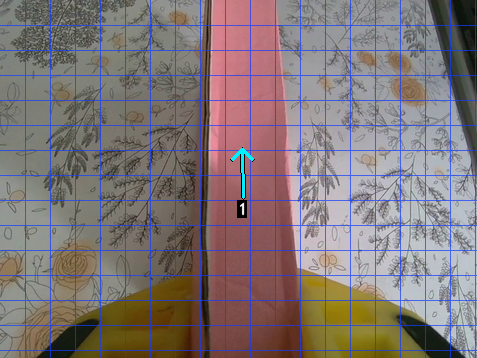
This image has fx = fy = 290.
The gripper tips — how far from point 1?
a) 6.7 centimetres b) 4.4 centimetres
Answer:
b)
